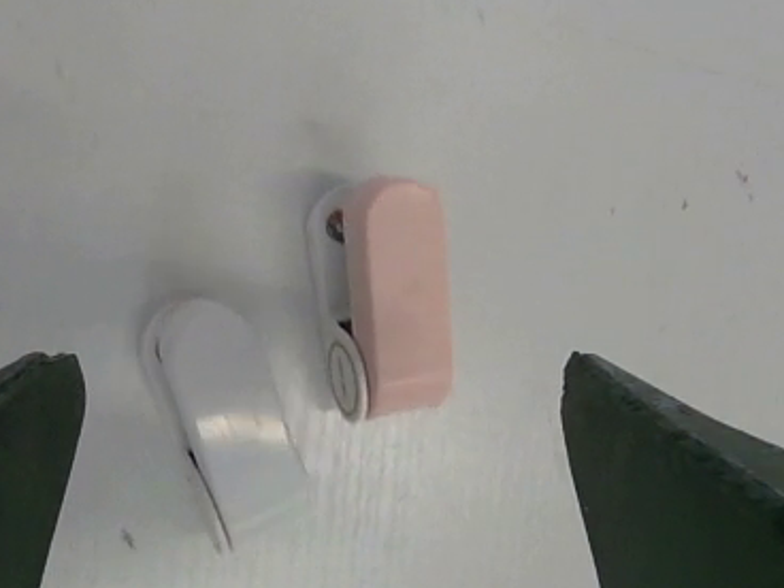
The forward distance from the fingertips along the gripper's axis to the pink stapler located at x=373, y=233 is 5.8 cm.
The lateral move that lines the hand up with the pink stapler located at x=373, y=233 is 1.3 cm to the right.
